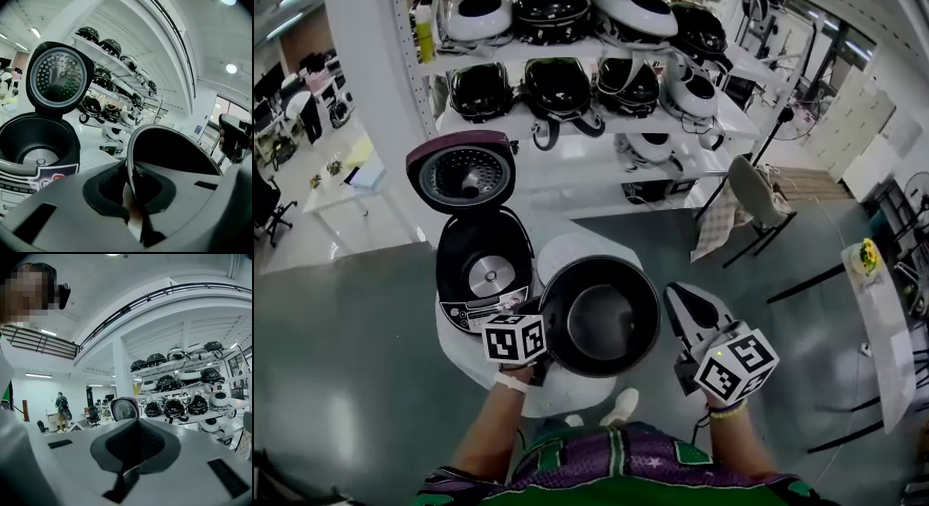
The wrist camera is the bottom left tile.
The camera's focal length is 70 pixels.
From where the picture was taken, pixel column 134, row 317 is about 126 cm away.
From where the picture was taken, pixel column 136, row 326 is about 123 cm away.
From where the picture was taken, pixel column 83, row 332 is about 369 cm away.
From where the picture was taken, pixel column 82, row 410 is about 397 cm away.
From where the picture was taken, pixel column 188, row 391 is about 78 cm away.
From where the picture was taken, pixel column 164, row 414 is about 115 cm away.
